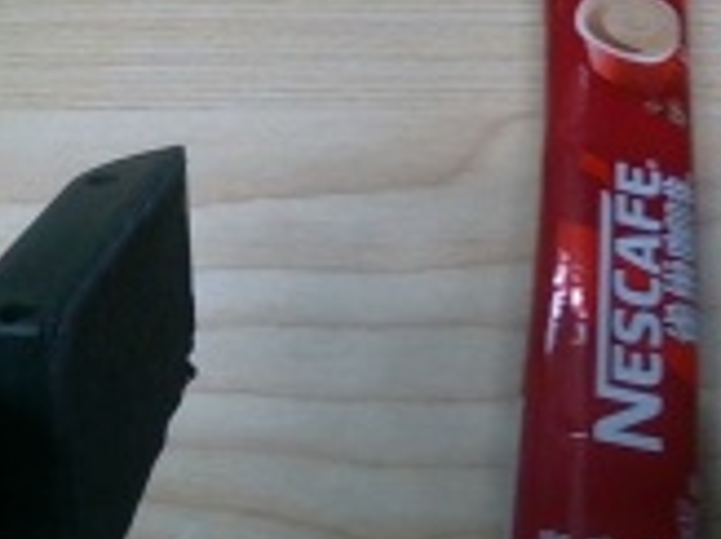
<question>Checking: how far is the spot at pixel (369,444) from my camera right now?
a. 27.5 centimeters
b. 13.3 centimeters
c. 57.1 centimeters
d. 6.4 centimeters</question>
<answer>b.</answer>
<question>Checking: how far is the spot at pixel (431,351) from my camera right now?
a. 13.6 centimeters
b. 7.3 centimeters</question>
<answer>a.</answer>
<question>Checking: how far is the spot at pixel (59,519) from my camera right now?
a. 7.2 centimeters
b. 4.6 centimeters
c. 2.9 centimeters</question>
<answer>a.</answer>
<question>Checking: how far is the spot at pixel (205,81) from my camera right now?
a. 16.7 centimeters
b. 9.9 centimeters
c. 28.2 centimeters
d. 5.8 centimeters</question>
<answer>a.</answer>
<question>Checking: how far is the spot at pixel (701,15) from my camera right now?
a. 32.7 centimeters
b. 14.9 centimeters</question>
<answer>b.</answer>
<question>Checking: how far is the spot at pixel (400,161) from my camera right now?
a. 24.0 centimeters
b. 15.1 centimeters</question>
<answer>b.</answer>
